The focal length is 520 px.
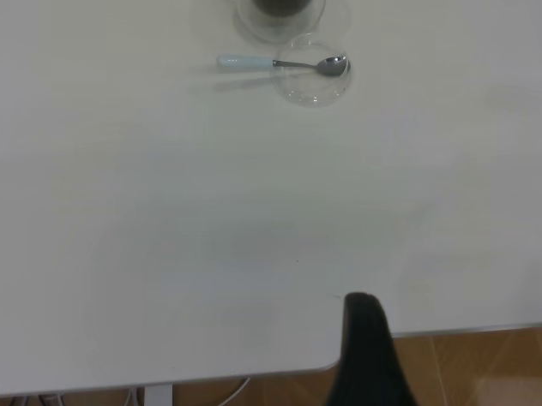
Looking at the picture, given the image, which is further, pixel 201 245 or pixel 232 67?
pixel 232 67

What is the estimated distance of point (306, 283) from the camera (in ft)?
1.60

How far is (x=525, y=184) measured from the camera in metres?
0.54

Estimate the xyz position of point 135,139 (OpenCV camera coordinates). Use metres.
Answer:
(-0.141, -0.067, 0.552)

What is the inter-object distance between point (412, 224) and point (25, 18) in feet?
1.62

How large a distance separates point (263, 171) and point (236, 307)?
143 millimetres

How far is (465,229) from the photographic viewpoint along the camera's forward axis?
1.681 feet

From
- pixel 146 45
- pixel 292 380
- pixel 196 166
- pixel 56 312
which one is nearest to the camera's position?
pixel 56 312

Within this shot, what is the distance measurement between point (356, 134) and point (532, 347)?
121.0 cm

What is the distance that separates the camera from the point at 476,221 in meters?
0.52

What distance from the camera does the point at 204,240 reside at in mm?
505

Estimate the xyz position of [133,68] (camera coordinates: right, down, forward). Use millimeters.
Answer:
(-153, -149, 591)

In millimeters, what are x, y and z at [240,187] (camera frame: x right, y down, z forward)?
(-31, -16, 530)

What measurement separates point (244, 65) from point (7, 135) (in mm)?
260

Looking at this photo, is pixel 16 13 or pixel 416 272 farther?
pixel 16 13

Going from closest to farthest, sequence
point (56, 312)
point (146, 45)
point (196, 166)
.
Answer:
point (56, 312), point (196, 166), point (146, 45)

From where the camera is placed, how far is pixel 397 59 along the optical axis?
0.60m

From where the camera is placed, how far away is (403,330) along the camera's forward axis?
470mm

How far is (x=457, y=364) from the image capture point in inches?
56.86

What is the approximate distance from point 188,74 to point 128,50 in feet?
0.25

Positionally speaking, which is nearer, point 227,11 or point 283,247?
point 283,247

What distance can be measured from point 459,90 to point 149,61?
1.134ft

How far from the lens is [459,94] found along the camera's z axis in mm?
582
